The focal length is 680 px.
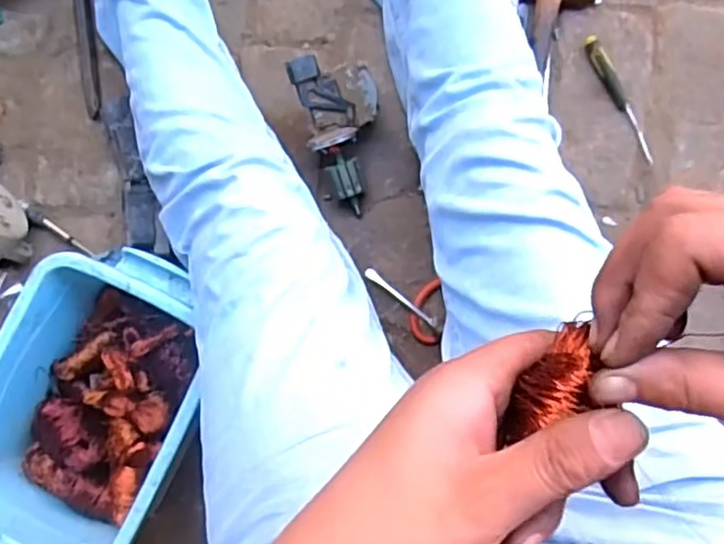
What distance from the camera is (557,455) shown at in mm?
214

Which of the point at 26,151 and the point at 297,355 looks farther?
the point at 26,151

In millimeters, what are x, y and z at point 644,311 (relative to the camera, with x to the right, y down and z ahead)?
(86, 12, 205)

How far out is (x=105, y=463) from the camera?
68.2cm

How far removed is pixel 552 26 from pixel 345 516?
0.660m

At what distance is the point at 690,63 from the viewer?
74.3 cm

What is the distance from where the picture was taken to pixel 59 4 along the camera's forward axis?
2.588 ft

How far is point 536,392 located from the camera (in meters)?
0.237

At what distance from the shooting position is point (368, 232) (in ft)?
2.491

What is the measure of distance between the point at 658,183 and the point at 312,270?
0.428 metres

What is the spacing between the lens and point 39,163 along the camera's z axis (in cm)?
78.7

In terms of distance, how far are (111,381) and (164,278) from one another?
12.9 cm

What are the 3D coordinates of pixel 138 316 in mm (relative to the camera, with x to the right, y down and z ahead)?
(-239, 48, 722)

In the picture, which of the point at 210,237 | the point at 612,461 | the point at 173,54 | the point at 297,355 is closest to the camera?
the point at 612,461

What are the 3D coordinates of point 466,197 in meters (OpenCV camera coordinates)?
(0.083, -0.059, 0.536)

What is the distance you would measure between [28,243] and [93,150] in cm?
12.8

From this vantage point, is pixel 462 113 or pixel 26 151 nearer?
pixel 462 113

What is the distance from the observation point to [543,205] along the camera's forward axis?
1.682 ft

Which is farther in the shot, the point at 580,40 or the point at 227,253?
the point at 580,40

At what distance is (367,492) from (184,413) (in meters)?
0.411

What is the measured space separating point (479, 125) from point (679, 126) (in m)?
0.329

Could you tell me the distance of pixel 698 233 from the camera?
0.194m

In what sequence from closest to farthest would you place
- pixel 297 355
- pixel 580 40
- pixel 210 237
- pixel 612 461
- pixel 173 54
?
pixel 612 461 → pixel 297 355 → pixel 210 237 → pixel 173 54 → pixel 580 40
